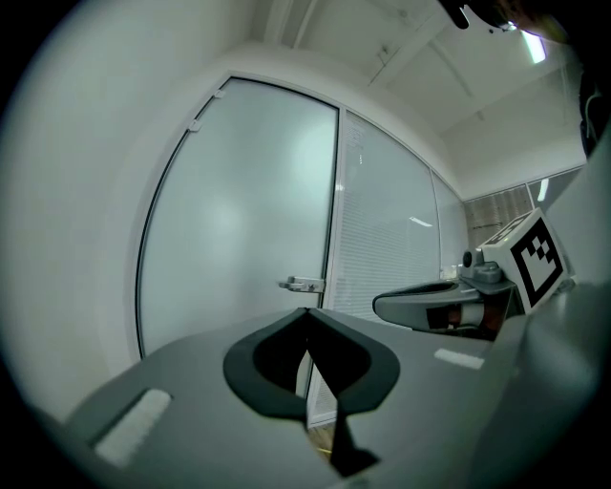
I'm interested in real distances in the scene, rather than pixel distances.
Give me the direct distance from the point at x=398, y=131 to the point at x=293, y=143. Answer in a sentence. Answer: My estimate is 114.6 centimetres.
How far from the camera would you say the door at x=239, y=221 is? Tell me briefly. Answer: Roughly 57.1 centimetres.
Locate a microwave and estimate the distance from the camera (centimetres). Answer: I don't see any microwave in this image.
